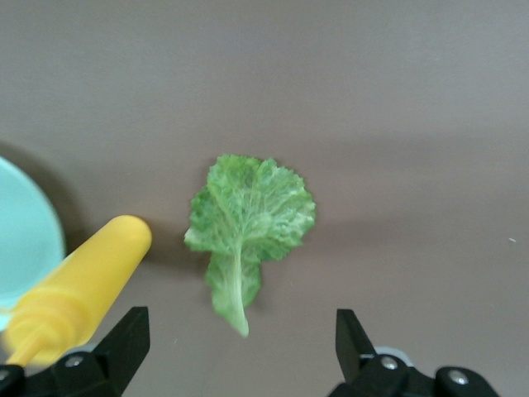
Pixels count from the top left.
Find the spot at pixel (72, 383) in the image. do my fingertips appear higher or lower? Higher
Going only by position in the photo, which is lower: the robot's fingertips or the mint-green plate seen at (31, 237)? The robot's fingertips
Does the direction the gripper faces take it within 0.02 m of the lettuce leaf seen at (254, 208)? No
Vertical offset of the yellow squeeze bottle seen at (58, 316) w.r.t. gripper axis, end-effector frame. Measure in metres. 0.008 m down
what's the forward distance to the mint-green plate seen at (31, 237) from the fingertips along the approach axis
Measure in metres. 0.154 m
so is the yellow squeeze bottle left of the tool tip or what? Yes
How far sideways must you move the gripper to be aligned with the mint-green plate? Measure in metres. 0.221 m left
